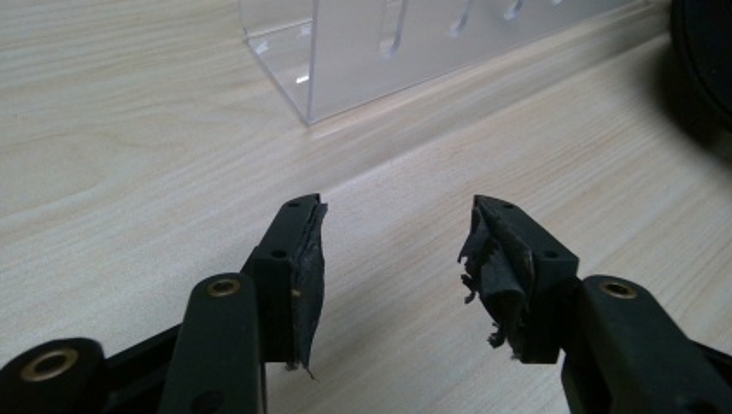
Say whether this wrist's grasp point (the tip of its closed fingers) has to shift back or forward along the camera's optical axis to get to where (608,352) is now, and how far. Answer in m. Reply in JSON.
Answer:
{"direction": "back", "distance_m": 0.057}

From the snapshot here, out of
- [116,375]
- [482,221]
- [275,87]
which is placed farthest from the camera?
[275,87]

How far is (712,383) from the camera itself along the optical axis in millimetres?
49

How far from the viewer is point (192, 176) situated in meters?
0.157

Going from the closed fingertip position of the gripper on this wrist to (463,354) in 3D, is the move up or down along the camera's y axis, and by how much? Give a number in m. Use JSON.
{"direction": "down", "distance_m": 0.048}

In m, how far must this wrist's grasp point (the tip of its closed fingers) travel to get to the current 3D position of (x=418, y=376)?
0.057

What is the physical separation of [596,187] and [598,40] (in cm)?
13.7

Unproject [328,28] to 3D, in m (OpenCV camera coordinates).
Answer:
(-0.014, -0.069, 0.143)

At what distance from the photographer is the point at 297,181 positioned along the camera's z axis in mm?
165

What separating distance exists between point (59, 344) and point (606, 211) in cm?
21.2

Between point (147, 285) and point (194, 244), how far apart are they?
21 millimetres

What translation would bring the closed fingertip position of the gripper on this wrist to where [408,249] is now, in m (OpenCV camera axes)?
(0.008, 0.010, 0.044)

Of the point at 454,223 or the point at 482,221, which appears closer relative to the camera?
the point at 482,221

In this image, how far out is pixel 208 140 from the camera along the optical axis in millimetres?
167

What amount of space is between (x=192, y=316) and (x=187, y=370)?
12 millimetres

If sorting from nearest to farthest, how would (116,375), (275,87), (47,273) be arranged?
1. (116,375)
2. (47,273)
3. (275,87)

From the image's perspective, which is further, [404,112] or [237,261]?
[404,112]

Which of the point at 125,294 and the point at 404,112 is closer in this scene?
the point at 125,294

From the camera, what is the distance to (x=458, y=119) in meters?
0.200

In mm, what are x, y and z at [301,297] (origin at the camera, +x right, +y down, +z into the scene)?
(-14, 19, 78)

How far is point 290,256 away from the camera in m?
0.075

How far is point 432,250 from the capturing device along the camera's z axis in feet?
0.520

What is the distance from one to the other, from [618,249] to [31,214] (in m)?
0.248

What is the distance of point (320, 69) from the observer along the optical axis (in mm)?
158

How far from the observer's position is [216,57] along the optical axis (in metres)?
0.193

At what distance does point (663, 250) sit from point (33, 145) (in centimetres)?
28.6

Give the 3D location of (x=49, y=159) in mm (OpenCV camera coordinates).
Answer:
(-128, -19, 150)
